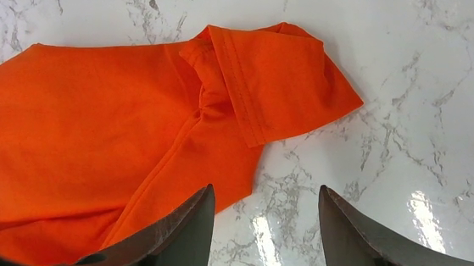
### How far must the fingertips go to be at the orange cloth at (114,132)?
About 19.8cm

